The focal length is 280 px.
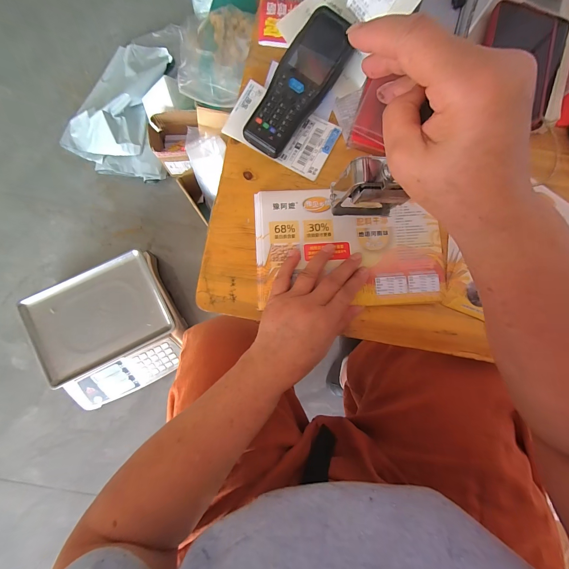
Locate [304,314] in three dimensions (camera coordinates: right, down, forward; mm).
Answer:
(20, 30, 276)

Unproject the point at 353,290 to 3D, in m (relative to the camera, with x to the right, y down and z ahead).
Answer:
(0.075, 0.007, 0.299)

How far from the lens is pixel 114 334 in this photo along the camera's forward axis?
0.72m

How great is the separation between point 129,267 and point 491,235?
77.0cm

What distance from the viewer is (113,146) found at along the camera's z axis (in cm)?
81.6

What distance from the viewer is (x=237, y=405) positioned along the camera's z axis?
263 mm

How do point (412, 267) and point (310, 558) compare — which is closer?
point (310, 558)

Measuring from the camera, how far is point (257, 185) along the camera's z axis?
340mm

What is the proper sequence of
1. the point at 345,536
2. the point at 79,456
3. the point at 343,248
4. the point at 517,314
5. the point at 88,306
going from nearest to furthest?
the point at 517,314, the point at 345,536, the point at 343,248, the point at 88,306, the point at 79,456

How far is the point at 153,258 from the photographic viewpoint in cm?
79.9

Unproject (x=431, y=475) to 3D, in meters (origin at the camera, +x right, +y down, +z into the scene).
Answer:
(0.181, 0.235, 0.340)

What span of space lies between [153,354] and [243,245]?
0.57 m

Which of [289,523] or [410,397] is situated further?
[410,397]

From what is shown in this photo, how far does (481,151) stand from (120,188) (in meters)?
0.98

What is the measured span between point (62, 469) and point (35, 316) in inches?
17.53

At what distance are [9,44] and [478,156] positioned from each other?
1.41 meters

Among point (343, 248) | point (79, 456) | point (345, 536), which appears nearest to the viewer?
point (345, 536)

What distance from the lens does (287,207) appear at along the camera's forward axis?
32.5 cm

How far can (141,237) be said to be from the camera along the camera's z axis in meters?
0.86

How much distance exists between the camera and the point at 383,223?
0.33m

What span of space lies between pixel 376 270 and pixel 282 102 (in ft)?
0.73

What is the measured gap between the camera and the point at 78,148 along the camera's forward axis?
0.86 metres

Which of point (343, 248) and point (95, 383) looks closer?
point (343, 248)
